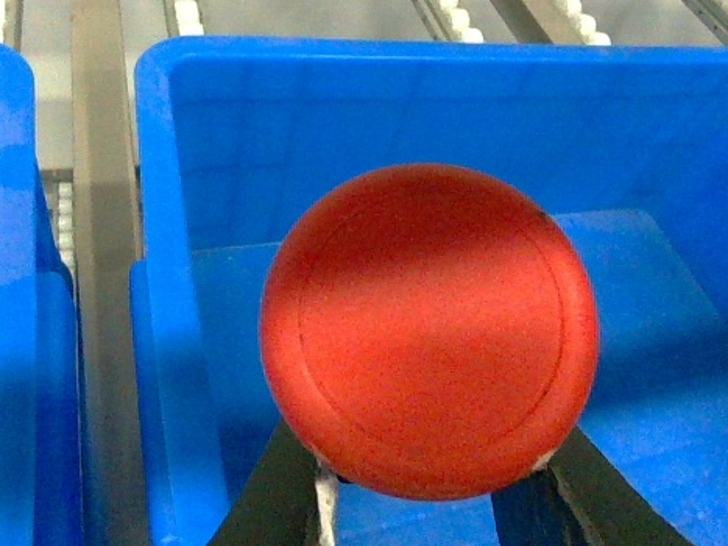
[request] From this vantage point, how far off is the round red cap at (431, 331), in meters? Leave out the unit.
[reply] 0.066
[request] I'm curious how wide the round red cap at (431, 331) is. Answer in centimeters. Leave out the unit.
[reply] 3.6
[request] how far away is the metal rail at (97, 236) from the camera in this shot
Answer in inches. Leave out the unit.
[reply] 15.9
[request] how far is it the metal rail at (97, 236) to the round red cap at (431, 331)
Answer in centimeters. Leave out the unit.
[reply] 38.0
